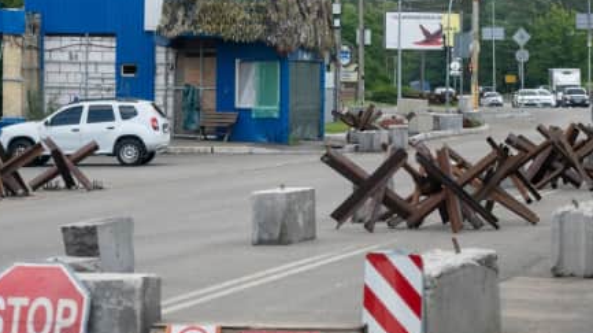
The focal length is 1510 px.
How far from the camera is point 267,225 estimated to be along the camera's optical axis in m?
18.1

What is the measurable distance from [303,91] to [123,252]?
116ft

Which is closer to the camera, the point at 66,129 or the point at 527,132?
the point at 66,129

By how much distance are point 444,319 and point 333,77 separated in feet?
182

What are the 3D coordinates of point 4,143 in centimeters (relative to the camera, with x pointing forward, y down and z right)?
(3714, -57, -723)

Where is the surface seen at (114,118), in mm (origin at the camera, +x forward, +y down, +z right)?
(37173, -1186, -4509)

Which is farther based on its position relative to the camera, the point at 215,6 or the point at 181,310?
the point at 215,6

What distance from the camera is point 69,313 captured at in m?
9.29

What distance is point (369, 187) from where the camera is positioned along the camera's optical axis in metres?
19.1

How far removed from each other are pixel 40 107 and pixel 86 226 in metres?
33.8

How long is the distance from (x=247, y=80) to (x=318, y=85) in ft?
13.2

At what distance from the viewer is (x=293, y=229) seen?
18.3 m

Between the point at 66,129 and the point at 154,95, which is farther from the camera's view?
the point at 154,95

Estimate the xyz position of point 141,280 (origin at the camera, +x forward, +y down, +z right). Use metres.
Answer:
(9.42, 0.71, -0.97)

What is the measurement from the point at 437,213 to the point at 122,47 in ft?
85.3

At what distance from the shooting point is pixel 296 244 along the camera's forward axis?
59.5 feet

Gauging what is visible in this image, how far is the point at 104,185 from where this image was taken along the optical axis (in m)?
29.6

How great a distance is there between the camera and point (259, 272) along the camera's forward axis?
1527 centimetres

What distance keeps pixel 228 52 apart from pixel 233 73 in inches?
26.2

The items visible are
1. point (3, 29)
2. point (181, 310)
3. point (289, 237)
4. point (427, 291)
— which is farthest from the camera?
point (3, 29)

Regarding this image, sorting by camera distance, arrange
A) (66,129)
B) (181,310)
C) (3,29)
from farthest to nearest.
1. (3,29)
2. (66,129)
3. (181,310)

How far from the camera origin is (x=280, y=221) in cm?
1810

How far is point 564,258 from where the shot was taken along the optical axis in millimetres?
14797
